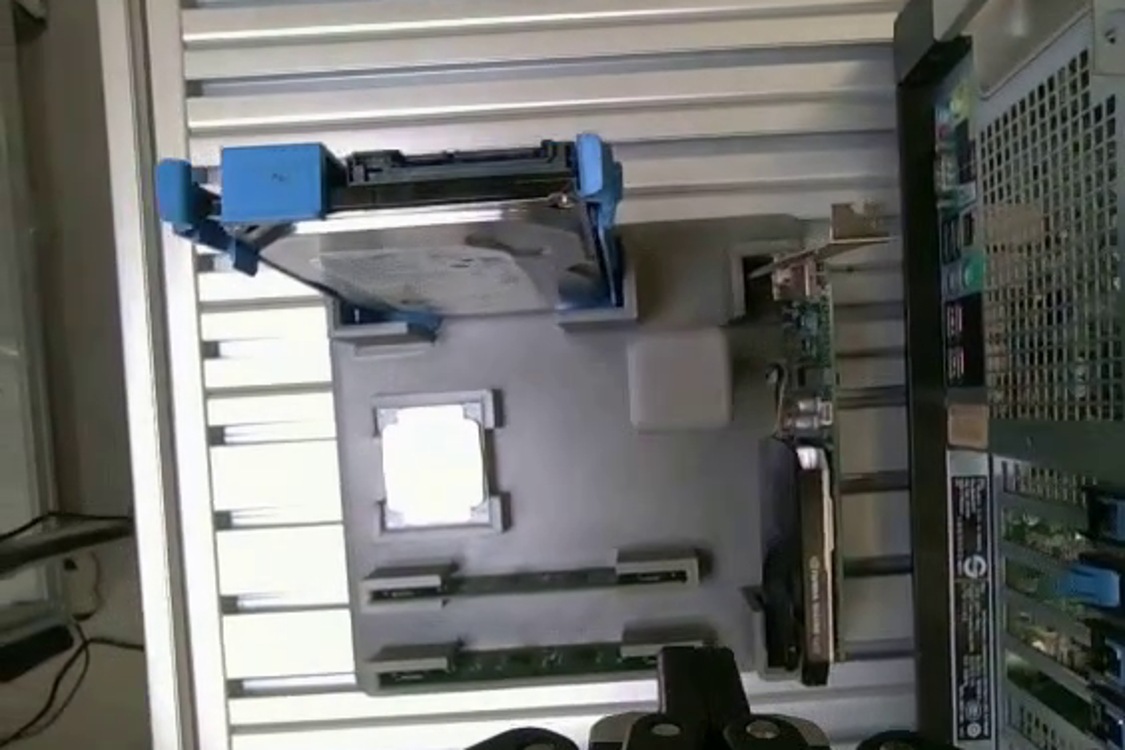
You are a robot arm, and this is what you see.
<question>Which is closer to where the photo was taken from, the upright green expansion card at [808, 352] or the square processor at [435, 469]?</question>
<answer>The upright green expansion card</answer>
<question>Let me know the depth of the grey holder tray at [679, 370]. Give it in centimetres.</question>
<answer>21.6 centimetres</answer>
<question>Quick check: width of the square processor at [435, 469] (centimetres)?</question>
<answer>4.8 centimetres</answer>
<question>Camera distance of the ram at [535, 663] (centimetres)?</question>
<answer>34.9 centimetres</answer>
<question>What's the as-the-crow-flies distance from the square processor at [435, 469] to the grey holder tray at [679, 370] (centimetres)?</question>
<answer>16.3 centimetres</answer>
